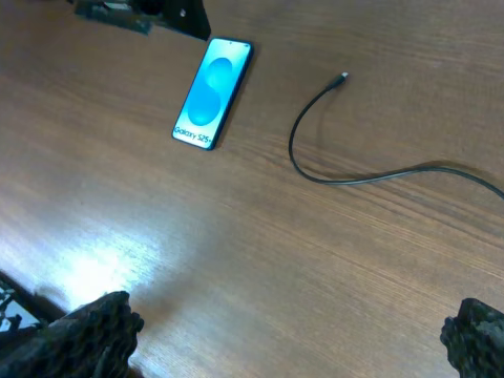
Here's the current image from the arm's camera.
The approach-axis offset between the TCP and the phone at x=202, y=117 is 39.8 centimeters.
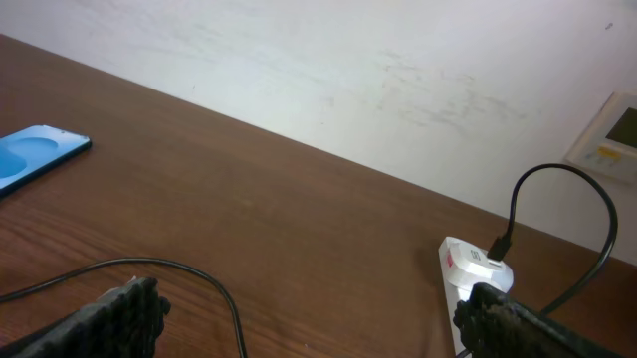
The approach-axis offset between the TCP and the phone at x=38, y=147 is 28.7 centimeters.
